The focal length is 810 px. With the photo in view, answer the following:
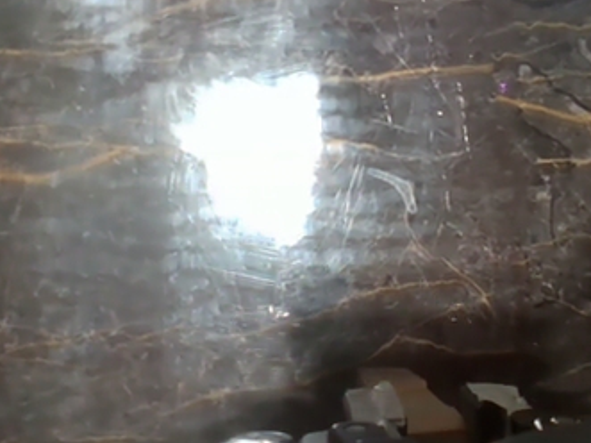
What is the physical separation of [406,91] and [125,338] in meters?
0.139

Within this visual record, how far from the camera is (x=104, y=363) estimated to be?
299mm

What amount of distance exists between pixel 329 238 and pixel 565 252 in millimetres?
88

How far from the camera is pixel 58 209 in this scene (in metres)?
0.300

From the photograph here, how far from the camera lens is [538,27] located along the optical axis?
0.305m

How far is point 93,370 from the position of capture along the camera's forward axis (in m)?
0.298

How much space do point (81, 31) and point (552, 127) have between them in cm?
18.0

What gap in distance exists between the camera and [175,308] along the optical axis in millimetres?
300

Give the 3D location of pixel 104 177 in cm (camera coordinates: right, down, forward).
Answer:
(-7.1, -1.6, 30.0)

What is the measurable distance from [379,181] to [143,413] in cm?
12.3

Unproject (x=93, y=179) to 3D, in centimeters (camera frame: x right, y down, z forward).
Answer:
(-7.5, -1.6, 30.0)

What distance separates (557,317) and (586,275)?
0.061 feet

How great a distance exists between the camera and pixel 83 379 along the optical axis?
0.298 m

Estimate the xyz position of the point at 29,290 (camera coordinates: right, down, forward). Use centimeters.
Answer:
(-9.8, 2.5, 29.9)

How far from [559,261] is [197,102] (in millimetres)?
148

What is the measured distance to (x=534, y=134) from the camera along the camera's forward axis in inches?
11.94

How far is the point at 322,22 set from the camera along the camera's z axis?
303mm

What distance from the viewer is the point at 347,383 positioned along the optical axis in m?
0.300
